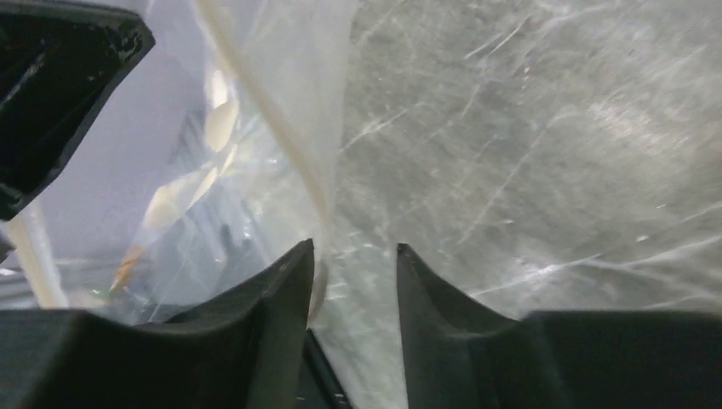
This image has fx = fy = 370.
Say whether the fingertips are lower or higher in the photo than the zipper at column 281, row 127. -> Lower.
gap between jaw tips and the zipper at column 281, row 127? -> Roughly 23.1 cm.
